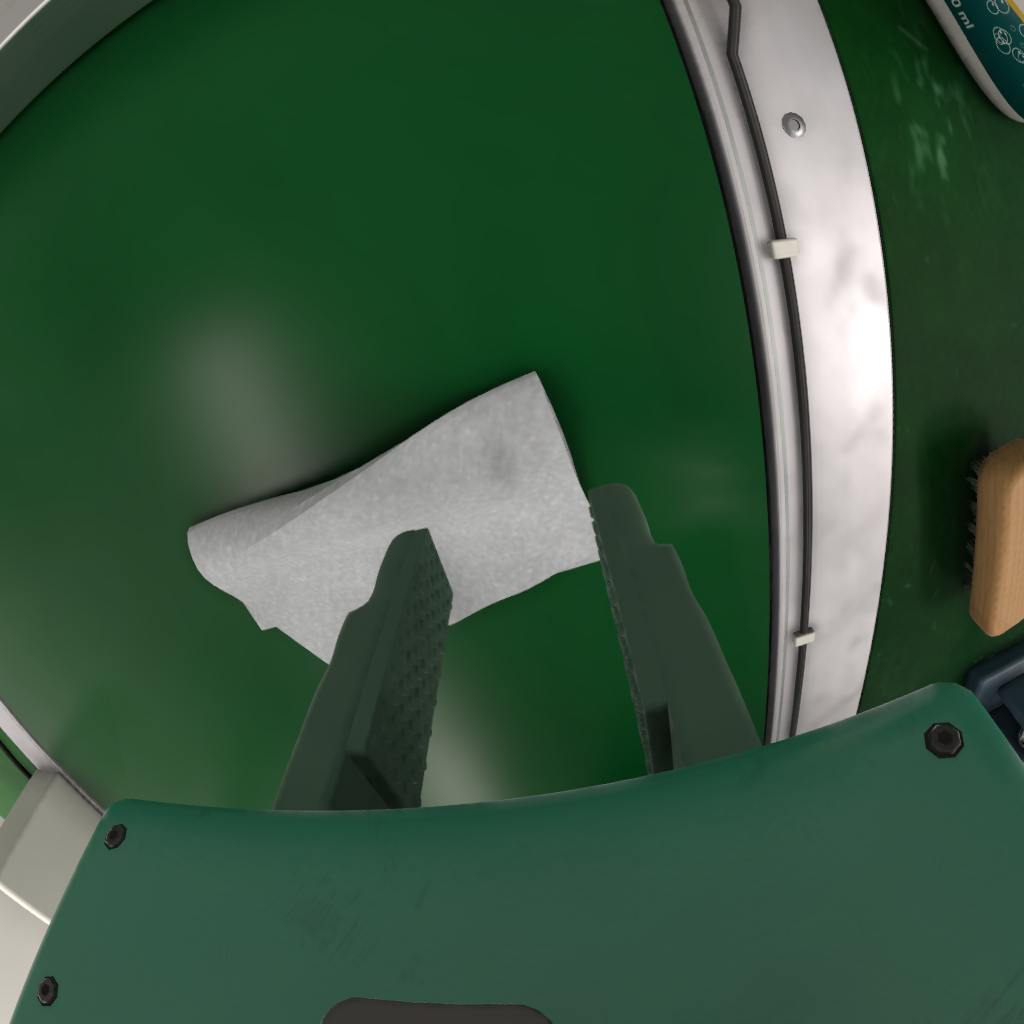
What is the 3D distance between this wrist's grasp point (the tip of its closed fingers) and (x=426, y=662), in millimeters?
52

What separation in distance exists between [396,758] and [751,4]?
0.222 meters

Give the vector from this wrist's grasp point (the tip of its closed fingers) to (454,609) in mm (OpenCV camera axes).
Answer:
(-22, 32, 43)

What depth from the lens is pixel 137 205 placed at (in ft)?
0.428

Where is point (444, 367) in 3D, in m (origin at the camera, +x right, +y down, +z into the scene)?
(-0.021, -0.045, 0.161)

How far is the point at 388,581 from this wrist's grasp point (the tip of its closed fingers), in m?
0.045

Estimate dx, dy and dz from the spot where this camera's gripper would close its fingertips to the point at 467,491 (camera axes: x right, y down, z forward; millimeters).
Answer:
(-16, -10, 22)

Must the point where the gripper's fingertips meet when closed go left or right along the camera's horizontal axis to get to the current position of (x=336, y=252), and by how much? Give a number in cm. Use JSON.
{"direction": "left", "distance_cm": 5.5}

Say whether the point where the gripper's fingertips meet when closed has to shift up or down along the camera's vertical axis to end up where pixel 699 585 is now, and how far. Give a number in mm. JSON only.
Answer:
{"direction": "down", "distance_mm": 26}

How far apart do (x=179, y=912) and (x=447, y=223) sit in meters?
0.165

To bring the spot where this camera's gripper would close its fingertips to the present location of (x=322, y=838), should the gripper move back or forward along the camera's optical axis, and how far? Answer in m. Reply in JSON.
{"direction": "back", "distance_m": 0.102}

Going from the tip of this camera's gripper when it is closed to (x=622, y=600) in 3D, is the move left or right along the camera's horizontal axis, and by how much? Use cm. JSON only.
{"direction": "right", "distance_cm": 1.7}

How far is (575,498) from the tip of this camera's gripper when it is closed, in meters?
0.037

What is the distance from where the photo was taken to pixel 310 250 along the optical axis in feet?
0.468

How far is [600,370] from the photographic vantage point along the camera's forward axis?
0.161 metres

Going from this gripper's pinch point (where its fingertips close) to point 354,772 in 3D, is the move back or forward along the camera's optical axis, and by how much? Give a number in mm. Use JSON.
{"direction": "back", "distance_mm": 74}

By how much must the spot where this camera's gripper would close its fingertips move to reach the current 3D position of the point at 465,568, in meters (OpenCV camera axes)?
(-0.018, 0.017, 0.044)

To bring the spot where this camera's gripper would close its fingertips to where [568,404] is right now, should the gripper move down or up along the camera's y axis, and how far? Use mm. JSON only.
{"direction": "up", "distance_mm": 37}

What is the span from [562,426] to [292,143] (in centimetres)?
12.7

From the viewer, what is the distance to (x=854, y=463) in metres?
0.171
